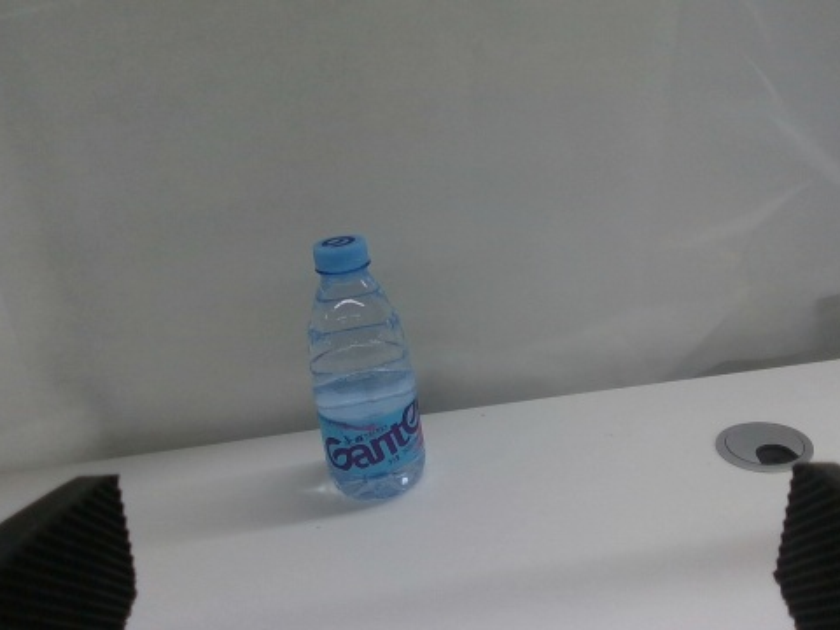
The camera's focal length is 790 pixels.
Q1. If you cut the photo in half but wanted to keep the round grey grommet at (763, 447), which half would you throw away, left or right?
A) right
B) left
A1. B

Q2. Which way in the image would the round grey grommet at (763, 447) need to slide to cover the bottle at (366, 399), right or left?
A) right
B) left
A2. B

